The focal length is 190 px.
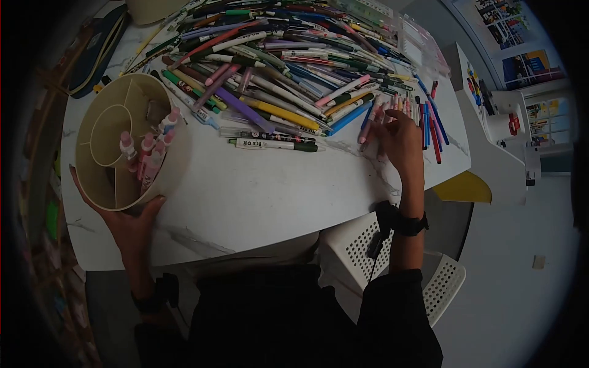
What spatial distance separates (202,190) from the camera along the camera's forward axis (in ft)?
0.775

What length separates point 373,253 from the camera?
2.198 ft

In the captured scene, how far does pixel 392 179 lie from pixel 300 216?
20.2cm

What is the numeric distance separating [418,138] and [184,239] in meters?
0.386

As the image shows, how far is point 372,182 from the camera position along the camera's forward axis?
326 millimetres

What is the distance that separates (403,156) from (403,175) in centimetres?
3.0

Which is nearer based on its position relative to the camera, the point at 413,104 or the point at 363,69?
the point at 363,69

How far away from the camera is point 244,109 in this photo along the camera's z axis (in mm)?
233

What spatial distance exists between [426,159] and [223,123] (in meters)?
0.441

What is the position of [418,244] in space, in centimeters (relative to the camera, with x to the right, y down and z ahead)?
(20.9, 10.6, 27.0)

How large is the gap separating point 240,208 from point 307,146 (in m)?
0.132

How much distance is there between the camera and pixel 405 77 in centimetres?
36.1

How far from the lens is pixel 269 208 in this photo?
0.268 m

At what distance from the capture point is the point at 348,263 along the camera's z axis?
641 millimetres

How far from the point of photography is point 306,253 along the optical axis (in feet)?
1.402

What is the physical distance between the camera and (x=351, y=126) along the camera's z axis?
1.025ft

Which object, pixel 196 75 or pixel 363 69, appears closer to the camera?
pixel 196 75

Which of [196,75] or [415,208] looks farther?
[415,208]

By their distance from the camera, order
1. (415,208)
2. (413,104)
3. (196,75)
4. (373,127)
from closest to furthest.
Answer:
(196,75) → (415,208) → (373,127) → (413,104)

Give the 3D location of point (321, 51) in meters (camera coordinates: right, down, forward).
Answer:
(0.040, -0.229, 0.269)

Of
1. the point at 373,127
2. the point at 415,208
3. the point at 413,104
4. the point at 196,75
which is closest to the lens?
the point at 196,75

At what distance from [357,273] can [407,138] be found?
0.597 meters

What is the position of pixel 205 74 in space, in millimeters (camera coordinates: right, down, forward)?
(-137, -161, 218)
